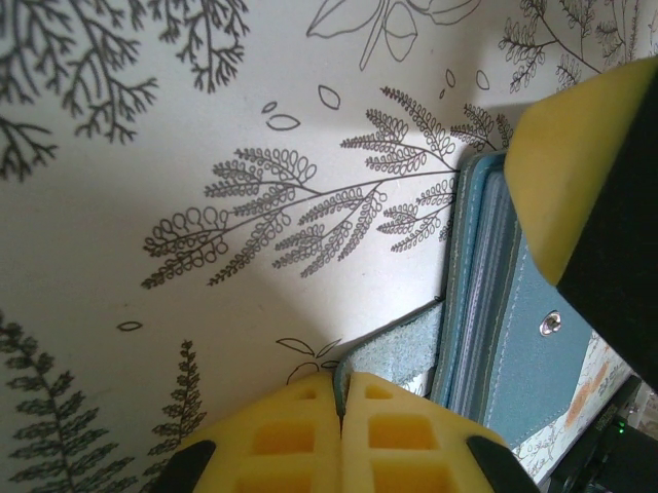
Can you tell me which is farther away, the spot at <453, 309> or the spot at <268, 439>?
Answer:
The spot at <453, 309>.
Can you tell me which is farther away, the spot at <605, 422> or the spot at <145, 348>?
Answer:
The spot at <605, 422>.
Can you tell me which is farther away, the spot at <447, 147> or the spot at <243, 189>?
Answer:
The spot at <447, 147>.
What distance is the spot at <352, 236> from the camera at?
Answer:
~0.084 m.
